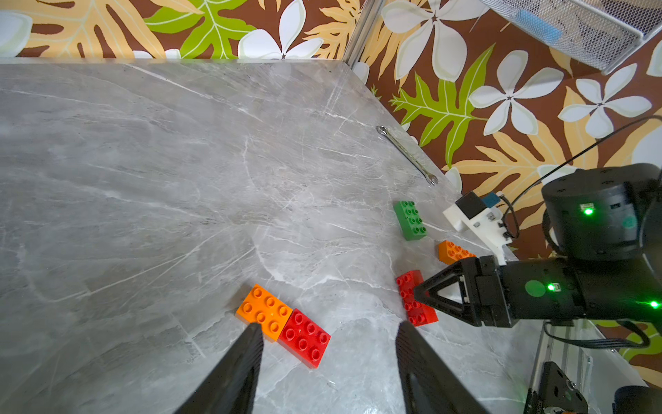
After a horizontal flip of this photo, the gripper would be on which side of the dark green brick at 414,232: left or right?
Right
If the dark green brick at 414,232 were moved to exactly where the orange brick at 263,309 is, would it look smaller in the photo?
No
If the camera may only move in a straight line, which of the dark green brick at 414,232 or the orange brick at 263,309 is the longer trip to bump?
The dark green brick
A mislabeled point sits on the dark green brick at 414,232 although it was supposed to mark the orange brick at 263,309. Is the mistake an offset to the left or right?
Right
